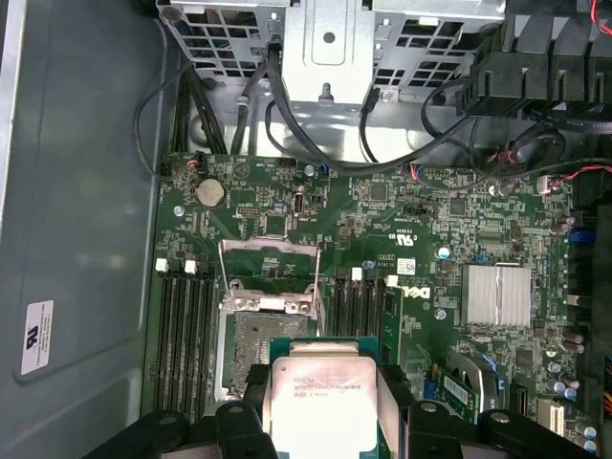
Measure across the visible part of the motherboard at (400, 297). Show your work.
Real span ≈ 30.2 cm
Endpoints: (151, 284), (571, 306)
Span in the image = sqrt((571 - 151)^2 + (306 - 284)^2) = 421 px
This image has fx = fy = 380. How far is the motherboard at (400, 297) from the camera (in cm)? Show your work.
Depth = focal length * real span / span in the image = 380 * 30.2 / 421 = 27.3 cm
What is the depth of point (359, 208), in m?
0.277
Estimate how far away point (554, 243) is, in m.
0.273
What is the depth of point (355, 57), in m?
0.201
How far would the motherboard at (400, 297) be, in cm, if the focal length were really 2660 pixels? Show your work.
Depth = focal length * real span / span in the image = 2660 * 30.2 / 421 = 190.8 cm
